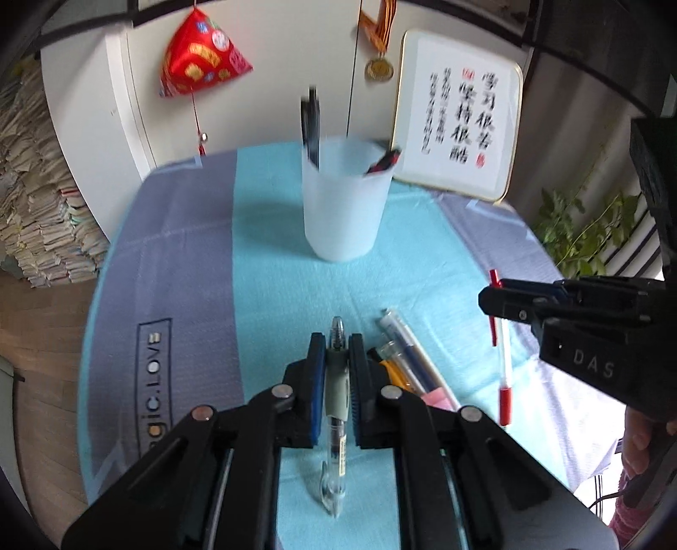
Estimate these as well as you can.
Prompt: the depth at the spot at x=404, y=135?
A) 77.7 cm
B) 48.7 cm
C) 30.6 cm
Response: C) 30.6 cm

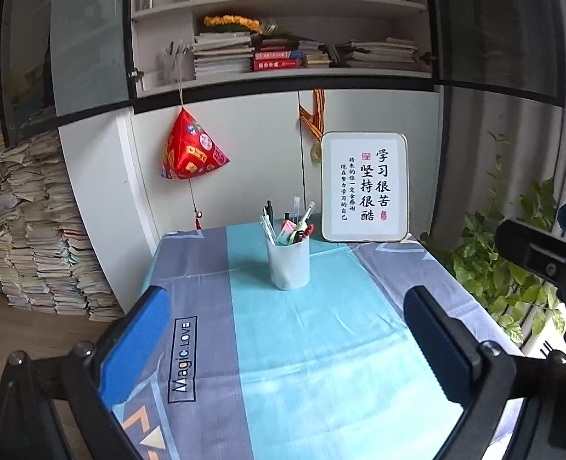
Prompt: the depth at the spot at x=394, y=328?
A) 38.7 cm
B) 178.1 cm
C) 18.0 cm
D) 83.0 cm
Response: A) 38.7 cm

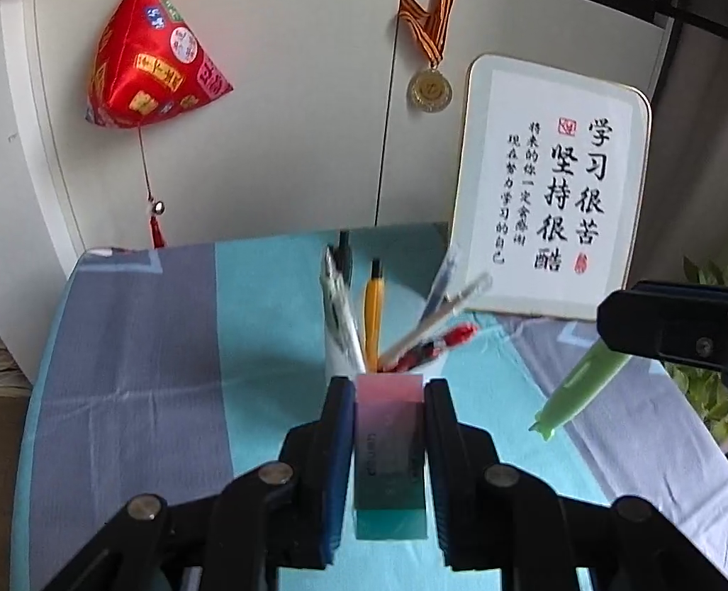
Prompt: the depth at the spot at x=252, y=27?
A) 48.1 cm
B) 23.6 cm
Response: A) 48.1 cm

